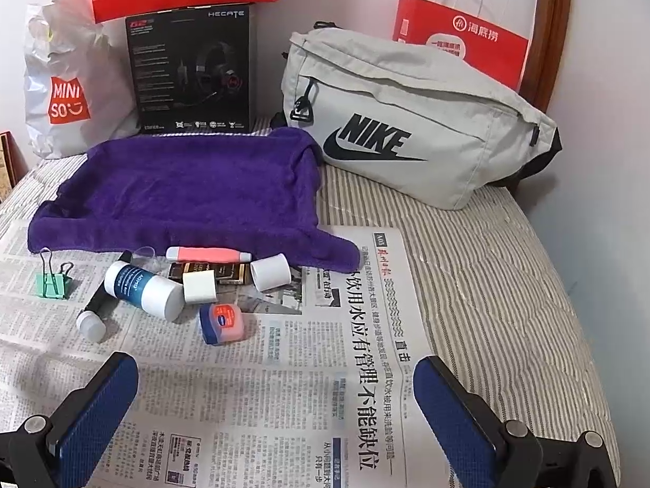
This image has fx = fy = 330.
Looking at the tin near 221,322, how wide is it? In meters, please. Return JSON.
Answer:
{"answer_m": 0.037}
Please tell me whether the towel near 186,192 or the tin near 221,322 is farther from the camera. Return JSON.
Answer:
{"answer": "towel"}
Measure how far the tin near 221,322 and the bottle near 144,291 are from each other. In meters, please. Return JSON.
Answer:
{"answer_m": 0.074}
